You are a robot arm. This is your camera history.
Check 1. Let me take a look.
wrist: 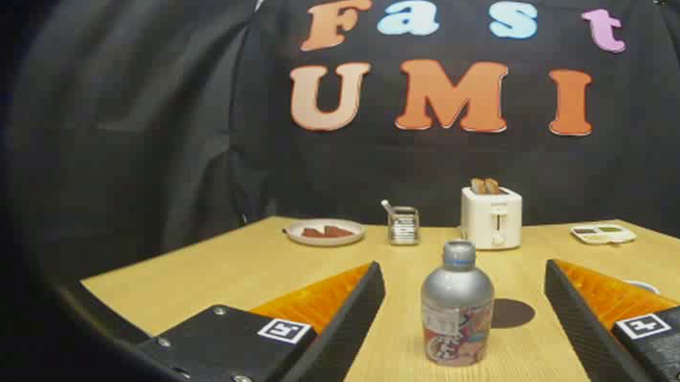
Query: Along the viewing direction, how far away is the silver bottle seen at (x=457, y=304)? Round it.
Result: 23 cm.
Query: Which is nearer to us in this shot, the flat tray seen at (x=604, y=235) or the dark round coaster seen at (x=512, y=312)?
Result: The dark round coaster.
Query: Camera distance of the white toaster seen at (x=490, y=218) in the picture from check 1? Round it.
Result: 60 cm.
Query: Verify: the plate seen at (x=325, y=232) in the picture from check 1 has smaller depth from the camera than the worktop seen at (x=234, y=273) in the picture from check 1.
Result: No.
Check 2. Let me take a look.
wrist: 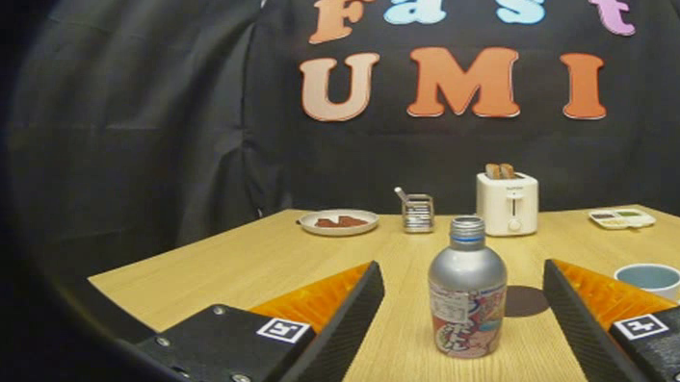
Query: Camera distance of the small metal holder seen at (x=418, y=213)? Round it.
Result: 69 cm.
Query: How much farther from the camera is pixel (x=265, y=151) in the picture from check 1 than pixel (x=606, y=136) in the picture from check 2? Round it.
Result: 40 cm.
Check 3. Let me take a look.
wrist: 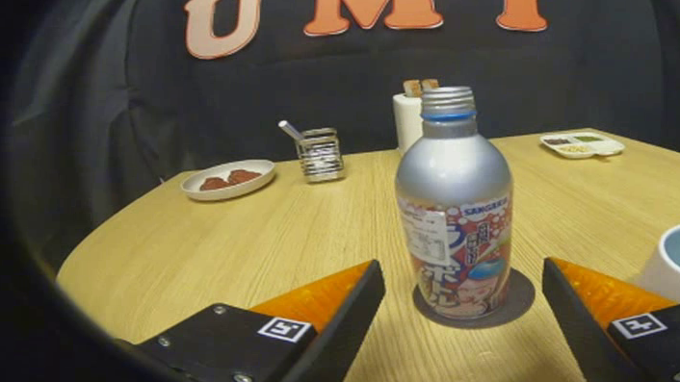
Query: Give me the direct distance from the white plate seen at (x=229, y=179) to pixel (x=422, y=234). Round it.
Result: 49 cm.
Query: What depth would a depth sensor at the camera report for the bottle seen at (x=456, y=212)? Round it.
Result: 15 cm.
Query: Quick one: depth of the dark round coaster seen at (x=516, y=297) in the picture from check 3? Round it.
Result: 18 cm.
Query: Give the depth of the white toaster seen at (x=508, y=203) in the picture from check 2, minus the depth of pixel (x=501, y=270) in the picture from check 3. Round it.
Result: 40 cm.
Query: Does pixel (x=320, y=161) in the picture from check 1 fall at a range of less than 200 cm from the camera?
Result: Yes.
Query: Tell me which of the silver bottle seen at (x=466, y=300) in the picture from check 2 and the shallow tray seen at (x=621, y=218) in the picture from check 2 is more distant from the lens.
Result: The shallow tray.
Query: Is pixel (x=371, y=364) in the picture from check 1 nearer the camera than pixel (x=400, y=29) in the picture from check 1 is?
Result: Yes.
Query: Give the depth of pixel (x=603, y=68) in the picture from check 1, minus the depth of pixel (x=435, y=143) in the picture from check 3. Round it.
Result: 49 cm.
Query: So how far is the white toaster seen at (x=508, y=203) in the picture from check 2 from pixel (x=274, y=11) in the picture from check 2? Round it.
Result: 110 cm.
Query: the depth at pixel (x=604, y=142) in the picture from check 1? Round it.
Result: 68 cm.
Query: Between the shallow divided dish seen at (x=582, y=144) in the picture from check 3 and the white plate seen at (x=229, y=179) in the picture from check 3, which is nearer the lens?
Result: The shallow divided dish.
